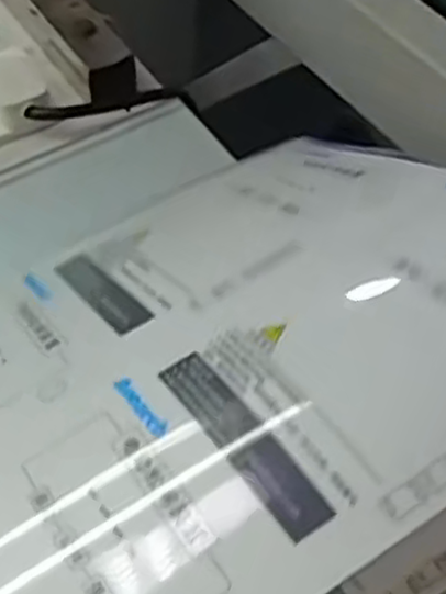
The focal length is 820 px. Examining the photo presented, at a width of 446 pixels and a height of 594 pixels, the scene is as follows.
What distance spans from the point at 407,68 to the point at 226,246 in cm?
26.4

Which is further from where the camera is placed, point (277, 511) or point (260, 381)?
point (260, 381)

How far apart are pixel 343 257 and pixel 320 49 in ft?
1.15

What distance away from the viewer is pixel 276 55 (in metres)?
0.77

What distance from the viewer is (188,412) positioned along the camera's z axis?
328 mm

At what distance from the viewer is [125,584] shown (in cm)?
28.8

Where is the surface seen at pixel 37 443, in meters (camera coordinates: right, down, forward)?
(-0.078, 0.061, 0.336)

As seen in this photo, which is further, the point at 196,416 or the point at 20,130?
the point at 20,130

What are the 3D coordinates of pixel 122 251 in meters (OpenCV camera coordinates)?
(-0.055, -0.024, 0.446)

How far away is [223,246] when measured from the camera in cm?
41.6

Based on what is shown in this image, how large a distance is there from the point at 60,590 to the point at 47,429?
7.4cm

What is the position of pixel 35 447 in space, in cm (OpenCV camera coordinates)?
(-7.9, 6.3, 33.4)

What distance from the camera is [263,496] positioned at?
0.30 meters

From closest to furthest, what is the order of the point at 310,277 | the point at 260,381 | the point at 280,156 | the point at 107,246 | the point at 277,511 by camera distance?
the point at 277,511, the point at 260,381, the point at 310,277, the point at 107,246, the point at 280,156

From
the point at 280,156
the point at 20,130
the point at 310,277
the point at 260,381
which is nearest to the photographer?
the point at 260,381

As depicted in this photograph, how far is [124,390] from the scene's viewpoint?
346 millimetres

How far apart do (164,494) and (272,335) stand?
0.279 feet

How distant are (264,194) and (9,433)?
0.639 ft

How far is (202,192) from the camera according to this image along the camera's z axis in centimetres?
48.1

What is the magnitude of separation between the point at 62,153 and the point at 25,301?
0.17 metres

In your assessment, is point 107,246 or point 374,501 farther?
point 107,246

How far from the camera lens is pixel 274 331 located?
35.0 centimetres

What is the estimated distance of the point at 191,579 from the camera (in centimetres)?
28.8
